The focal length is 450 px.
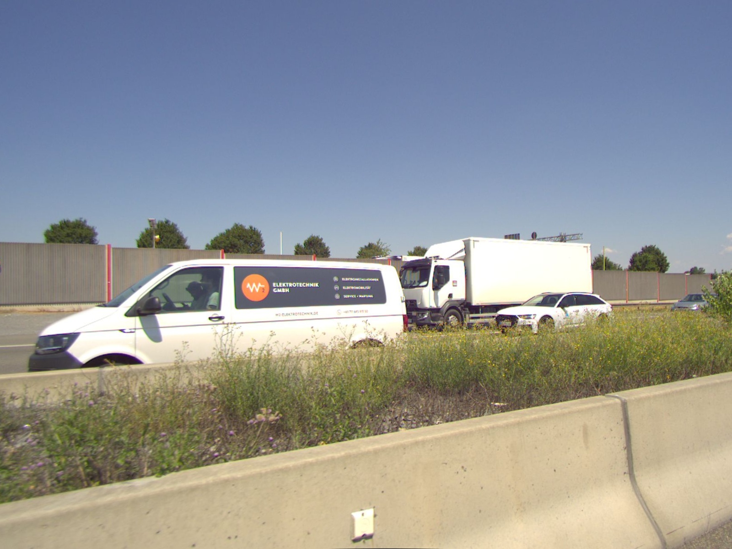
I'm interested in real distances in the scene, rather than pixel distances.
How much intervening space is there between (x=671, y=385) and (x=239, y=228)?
255 feet

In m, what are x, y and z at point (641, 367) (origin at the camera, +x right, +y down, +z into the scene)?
(2.37, 0.77, 3.74)

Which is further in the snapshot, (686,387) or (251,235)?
(251,235)

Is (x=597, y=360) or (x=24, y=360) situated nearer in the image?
(x=597, y=360)

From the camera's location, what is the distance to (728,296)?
8.53m

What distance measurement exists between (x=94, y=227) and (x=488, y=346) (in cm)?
7803

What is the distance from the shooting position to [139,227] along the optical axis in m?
73.3

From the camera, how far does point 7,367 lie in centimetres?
884

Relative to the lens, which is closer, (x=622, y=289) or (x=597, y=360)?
(x=597, y=360)

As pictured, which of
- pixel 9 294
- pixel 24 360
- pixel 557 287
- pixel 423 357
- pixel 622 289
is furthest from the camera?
pixel 622 289

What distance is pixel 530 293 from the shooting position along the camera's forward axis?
1879 centimetres

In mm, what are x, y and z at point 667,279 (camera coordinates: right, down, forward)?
(35847, 600, 51776)

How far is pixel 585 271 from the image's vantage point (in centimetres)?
2062

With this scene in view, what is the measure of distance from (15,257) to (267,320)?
23.8 meters

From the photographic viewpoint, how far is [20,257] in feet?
77.9

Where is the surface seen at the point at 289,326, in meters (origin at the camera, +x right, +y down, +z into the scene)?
(-1.08, 0.72, 6.48)

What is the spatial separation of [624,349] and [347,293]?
4.09 metres

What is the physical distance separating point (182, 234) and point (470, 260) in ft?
221

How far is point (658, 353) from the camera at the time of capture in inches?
157

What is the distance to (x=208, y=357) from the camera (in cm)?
600

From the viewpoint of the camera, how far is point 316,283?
6.79m

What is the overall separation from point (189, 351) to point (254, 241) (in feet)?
240

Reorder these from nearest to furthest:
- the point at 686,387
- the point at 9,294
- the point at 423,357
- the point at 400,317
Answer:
the point at 686,387 < the point at 423,357 < the point at 400,317 < the point at 9,294
